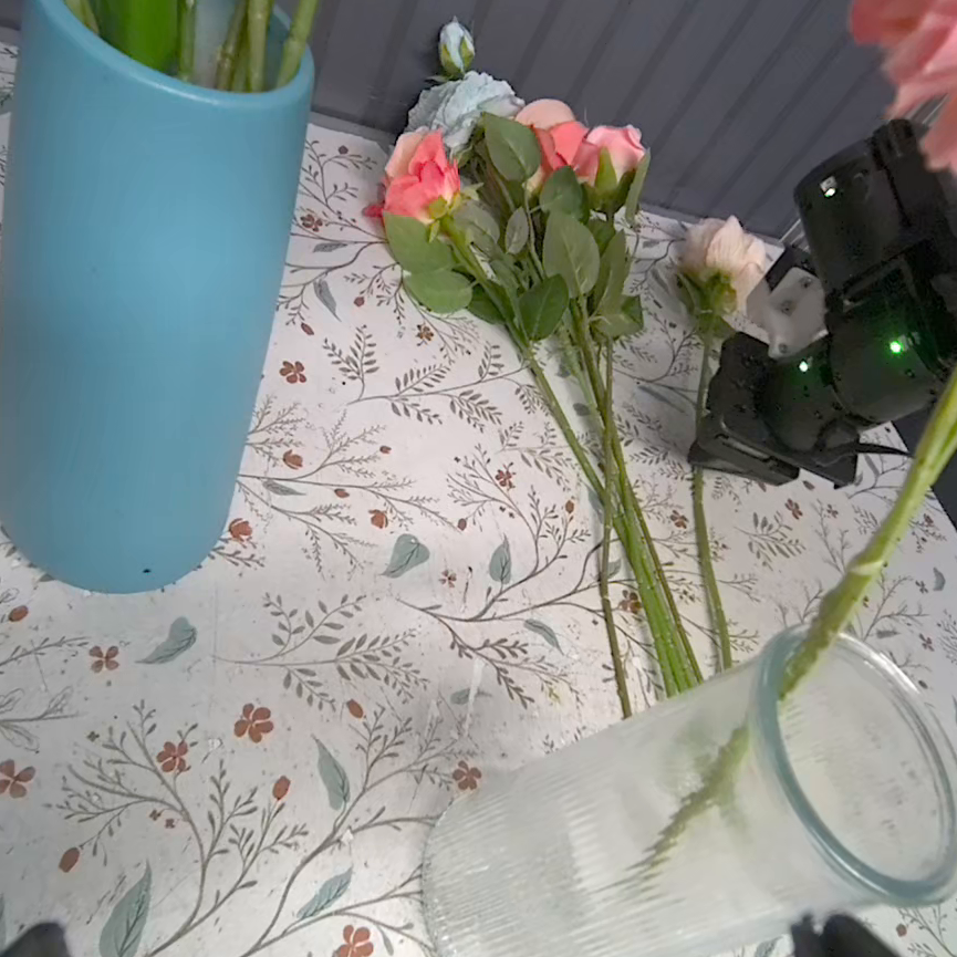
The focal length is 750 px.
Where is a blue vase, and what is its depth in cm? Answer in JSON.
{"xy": [154, 168], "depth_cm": 18.7}
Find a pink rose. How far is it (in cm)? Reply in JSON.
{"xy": [419, 168], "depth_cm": 52.4}
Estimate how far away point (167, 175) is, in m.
0.189
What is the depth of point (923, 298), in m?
0.362
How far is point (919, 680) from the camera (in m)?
0.544
